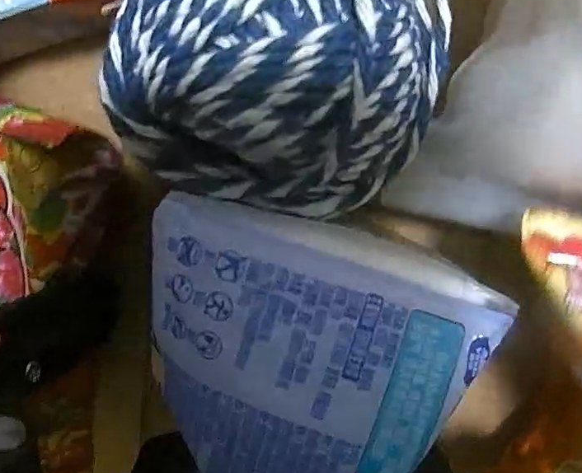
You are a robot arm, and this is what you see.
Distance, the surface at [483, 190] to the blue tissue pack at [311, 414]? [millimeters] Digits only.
51

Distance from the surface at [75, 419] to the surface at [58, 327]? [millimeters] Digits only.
35

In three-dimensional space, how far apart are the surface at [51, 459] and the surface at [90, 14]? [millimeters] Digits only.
102

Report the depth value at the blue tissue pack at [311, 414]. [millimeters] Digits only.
71

